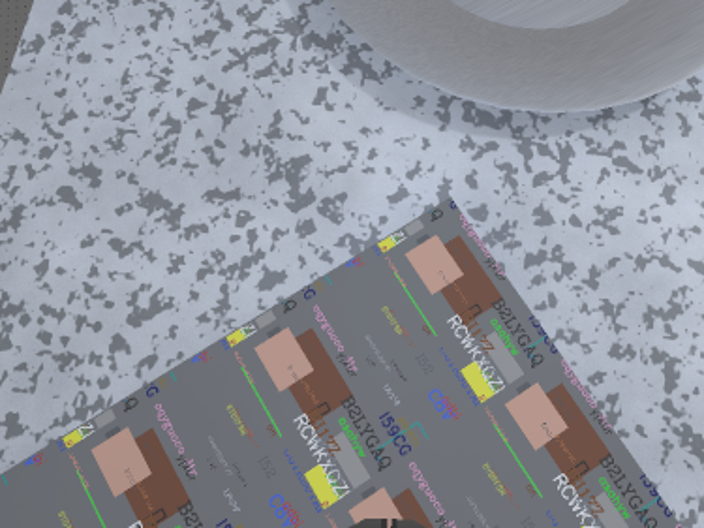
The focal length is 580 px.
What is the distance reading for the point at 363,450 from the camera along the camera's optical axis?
241mm

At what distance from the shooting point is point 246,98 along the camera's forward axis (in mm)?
295

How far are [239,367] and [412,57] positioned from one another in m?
0.17

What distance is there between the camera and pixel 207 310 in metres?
0.27

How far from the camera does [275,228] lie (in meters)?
0.28

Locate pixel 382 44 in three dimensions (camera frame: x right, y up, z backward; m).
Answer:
(0.015, 0.107, -0.279)

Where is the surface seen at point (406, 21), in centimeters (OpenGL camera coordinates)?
(2.7, 12.1, -28.6)

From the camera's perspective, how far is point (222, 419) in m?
0.25

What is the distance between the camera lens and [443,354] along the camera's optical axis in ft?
0.81

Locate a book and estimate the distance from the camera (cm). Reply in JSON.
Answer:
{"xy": [327, 448], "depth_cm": 24.2}

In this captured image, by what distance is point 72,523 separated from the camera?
0.24 meters

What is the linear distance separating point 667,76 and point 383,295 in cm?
17.3

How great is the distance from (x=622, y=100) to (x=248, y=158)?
182 mm

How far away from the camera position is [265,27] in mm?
304
